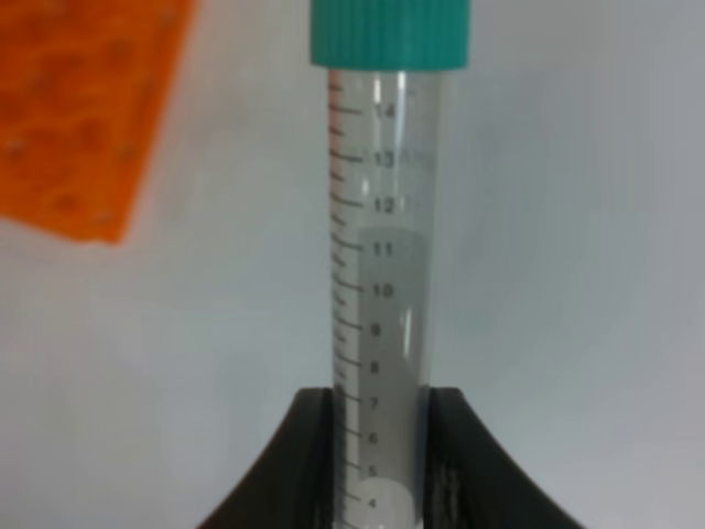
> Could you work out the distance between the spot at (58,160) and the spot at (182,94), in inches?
Around 3.0 inches
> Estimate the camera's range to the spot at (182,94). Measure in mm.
Around 348 millimetres
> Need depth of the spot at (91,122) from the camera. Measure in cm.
Around 30.2 centimetres
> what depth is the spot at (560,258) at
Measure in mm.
Around 359 millimetres
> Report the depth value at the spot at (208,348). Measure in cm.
Around 35.1 centimetres
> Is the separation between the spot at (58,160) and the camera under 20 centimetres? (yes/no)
No
